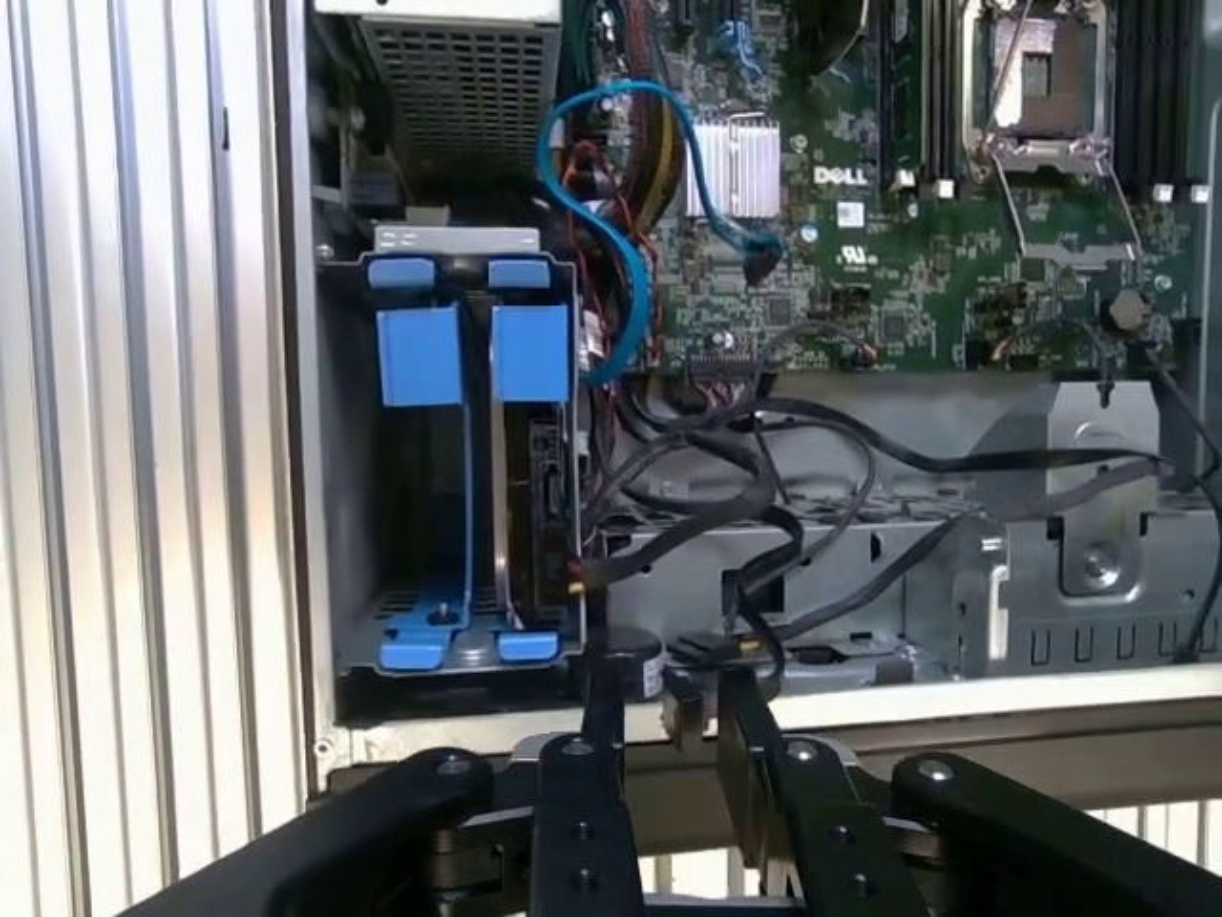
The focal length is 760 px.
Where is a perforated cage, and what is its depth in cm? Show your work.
Location: (472, 85)
Opposite edges: (396, 92), (552, 96)
Span in pixels = sqrt((552 - 396)^2 + (96 - 92)^2) = 156 px
True span ≈ 4.8 cm
Distance = focal length * true span / span in pixels = 760 * 4.8 / 156 = 23.4 cm
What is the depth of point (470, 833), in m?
0.102
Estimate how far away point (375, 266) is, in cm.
19.8
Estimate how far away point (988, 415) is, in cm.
39.0
